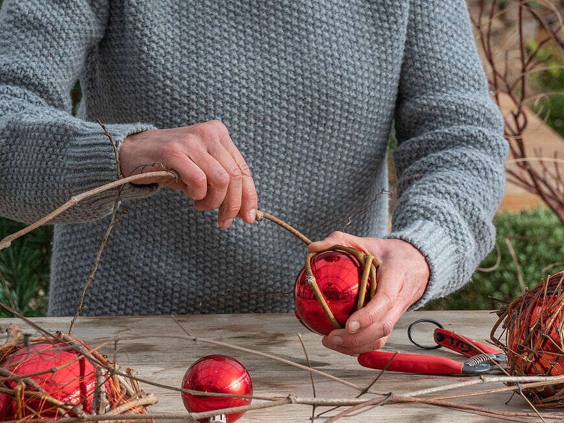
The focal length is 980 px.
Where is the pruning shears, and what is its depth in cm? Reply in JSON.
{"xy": [437, 362], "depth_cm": 109.0}
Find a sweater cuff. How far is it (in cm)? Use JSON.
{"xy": [101, 163], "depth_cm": 114.9}
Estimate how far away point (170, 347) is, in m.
1.175
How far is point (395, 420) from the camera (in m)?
0.981
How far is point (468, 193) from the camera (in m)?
1.329
